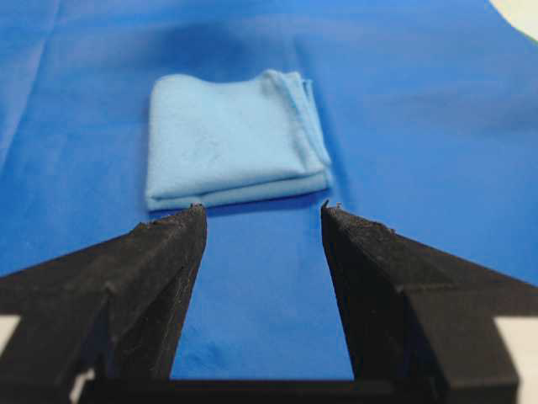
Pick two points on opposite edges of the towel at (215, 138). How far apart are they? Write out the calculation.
True size: about 14.7 cm
Endpoints: (148, 143), (322, 132)
Size in pixels = sqrt((322 - 148)^2 + (143 - 132)^2) = 174 px
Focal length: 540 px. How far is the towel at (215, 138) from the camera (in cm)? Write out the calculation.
Depth = focal length * true size / size in pixels = 540 * 14.7 / 174 = 45.6 cm
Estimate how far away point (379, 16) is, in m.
0.605
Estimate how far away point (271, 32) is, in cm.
59.4
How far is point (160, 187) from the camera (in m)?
0.412
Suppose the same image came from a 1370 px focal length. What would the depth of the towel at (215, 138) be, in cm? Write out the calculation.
Depth = focal length * true size / size in pixels = 1370 * 14.7 / 174 = 115.7 cm
